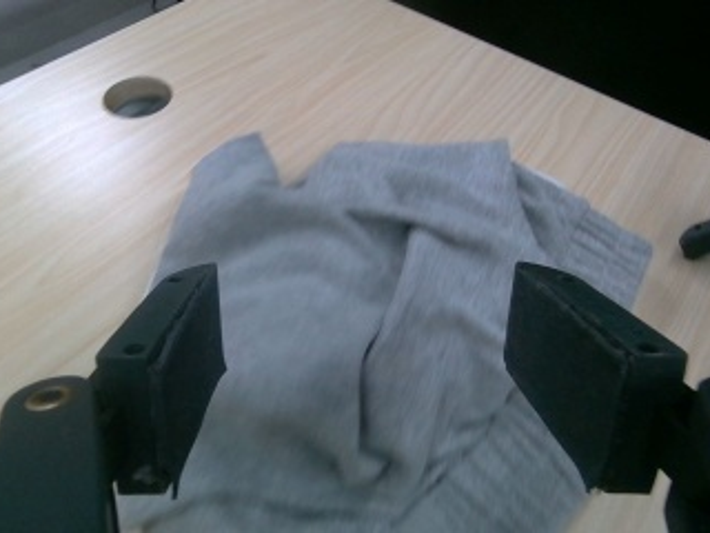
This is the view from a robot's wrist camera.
point (491, 345) vs point (342, 96), which is further away Point (342, 96).
How far is the grey cloth at (369, 256) away from point (367, 218)? Straight line: 0.6 inches.
What is the true 3D distance from point (622, 249) to point (362, 456)? About 7.6 inches.
Which has more distance from the camera: the grey cloth at (369, 256) or point (185, 163)? I think point (185, 163).
I'm trying to tell which is farther from the camera, point (416, 38) or point (367, 218). Point (416, 38) is further away.
Looking at this photo, what's the depth of point (362, 456)? It's 7.0 inches away.
Please report the distance between the lens and point (622, 249). About 10.9 inches.
